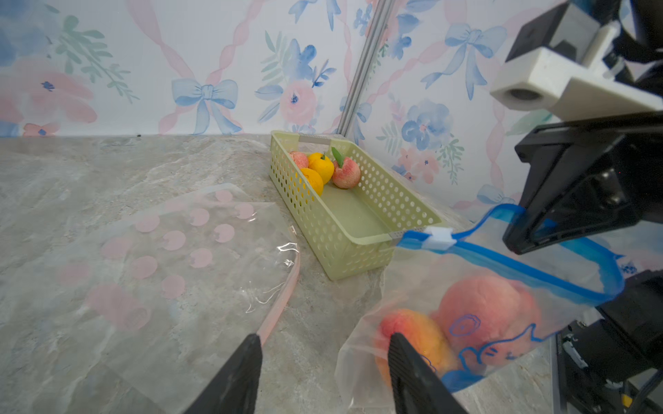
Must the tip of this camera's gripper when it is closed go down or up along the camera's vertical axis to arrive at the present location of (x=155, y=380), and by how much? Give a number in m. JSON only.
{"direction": "down", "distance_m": 0.076}

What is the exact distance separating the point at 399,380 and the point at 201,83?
0.595 metres

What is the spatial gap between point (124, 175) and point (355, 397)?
40.6cm

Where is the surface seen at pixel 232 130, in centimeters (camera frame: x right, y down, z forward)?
(-24.3, -19.2, 59.9)

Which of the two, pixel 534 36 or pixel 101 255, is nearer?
pixel 534 36

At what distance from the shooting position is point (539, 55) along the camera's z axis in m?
0.136

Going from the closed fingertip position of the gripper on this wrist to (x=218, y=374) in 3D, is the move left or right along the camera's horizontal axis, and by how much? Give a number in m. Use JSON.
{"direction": "left", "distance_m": 0.033}

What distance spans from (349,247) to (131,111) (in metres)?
0.479

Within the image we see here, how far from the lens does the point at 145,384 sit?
0.181m

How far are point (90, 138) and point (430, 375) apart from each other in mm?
547

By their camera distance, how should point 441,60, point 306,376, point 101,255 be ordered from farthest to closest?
point 441,60
point 101,255
point 306,376

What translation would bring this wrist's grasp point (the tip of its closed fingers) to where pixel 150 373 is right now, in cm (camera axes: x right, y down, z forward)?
(-14.2, 7.3, 9.1)

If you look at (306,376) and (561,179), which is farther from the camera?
(306,376)

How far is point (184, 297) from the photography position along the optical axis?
0.786 feet

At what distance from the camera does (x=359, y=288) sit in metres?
0.323

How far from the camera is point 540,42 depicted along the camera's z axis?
0.140 meters

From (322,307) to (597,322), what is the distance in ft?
1.377

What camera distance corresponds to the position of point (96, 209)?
11.18 inches

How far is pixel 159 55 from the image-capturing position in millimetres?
426

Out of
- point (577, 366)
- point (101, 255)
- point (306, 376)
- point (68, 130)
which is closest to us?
point (306, 376)

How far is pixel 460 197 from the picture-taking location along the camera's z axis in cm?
68.6

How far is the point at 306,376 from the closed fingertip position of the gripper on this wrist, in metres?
0.160

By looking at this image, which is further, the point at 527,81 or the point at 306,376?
the point at 306,376

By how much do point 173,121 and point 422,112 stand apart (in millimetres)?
667

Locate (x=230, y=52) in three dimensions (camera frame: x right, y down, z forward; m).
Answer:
(-0.209, -0.321, 0.505)

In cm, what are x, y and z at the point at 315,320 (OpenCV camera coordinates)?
(-1.4, 11.9, 26.7)

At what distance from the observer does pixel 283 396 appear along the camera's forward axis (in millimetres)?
203
